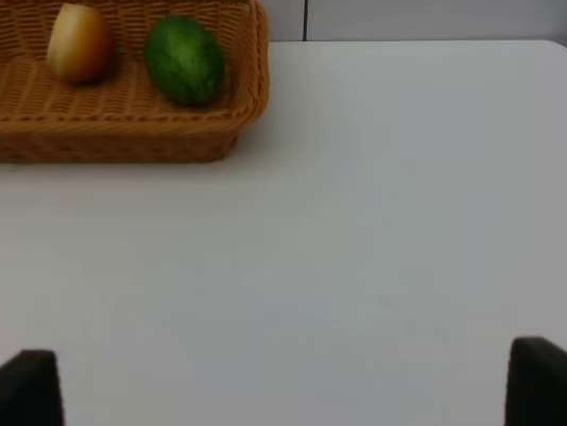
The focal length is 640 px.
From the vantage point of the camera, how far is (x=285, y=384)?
0.406 m

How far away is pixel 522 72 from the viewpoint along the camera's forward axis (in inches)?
25.79

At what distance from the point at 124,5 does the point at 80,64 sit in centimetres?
8.0

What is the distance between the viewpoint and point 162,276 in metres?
0.463

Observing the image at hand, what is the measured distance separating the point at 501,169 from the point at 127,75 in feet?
1.171

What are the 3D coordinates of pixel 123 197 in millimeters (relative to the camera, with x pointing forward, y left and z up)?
(519, 131, 13)

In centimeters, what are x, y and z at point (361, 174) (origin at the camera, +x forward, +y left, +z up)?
(54.5, -6.6, 3.2)

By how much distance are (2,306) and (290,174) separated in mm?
245

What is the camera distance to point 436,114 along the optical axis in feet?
1.988

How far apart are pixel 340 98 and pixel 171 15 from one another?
0.599 ft

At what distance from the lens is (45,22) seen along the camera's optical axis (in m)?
0.613

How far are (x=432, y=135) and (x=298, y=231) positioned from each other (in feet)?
0.561

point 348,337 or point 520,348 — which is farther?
point 348,337

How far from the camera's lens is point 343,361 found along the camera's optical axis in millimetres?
418

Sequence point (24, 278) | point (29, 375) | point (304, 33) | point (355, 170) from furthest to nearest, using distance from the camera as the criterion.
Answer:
point (304, 33), point (355, 170), point (24, 278), point (29, 375)

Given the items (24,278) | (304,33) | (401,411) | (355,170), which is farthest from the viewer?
(304,33)

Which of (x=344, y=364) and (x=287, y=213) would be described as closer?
(x=344, y=364)

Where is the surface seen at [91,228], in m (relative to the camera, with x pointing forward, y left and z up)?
(0.494, 0.149, -0.012)

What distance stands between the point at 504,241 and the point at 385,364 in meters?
0.149

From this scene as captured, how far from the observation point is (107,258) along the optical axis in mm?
474

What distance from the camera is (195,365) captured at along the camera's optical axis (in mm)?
413

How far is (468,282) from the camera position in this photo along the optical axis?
467 mm

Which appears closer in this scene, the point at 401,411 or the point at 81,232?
the point at 401,411
